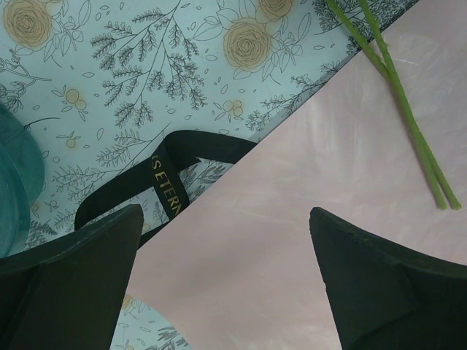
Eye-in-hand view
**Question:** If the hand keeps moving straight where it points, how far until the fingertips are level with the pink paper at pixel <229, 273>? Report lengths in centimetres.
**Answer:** ~2.9 centimetres

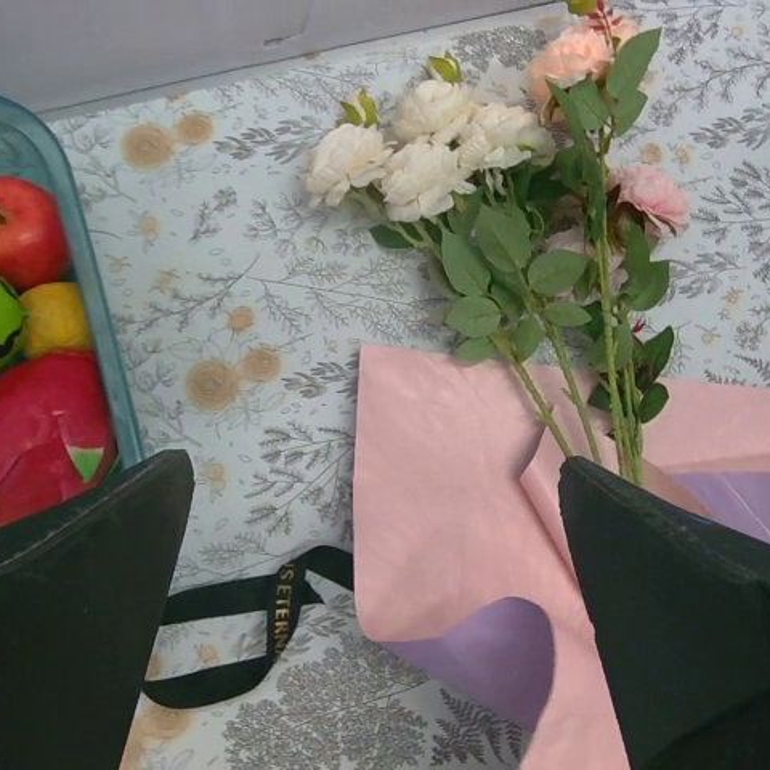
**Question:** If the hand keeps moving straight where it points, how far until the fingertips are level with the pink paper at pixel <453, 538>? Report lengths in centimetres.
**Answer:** ~13.6 centimetres

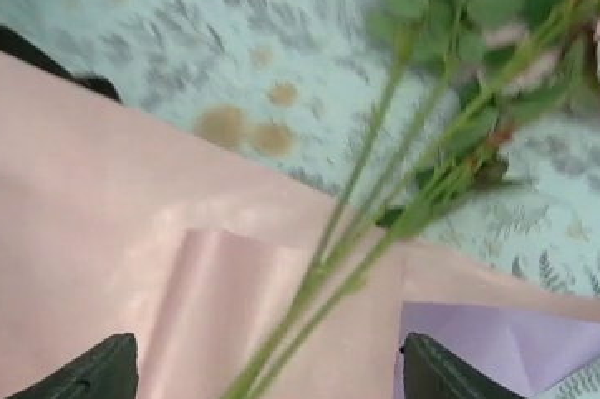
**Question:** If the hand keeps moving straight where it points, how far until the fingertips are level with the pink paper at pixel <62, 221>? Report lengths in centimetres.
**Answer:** ~24.6 centimetres

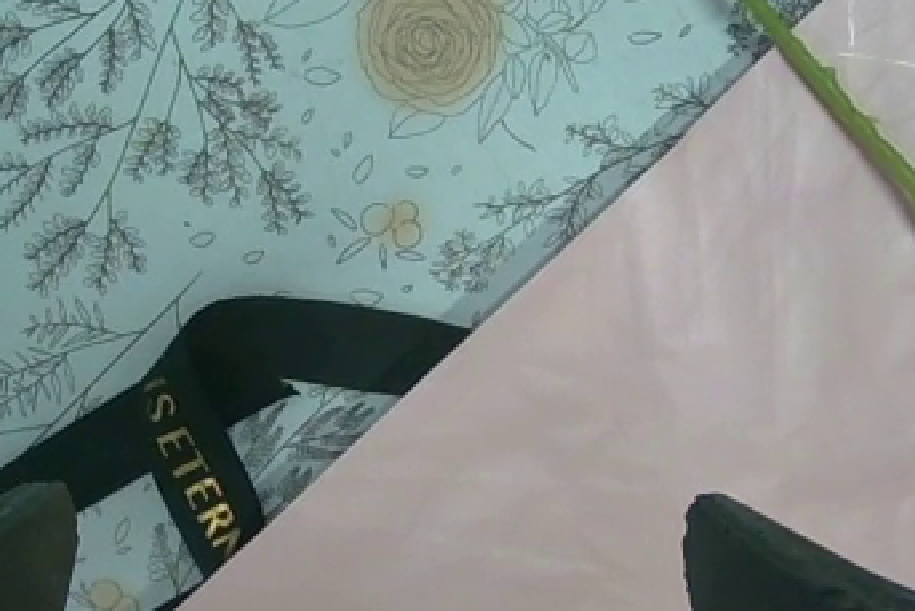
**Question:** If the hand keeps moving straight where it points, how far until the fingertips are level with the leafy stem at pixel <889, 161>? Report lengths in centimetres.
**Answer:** ~15.0 centimetres

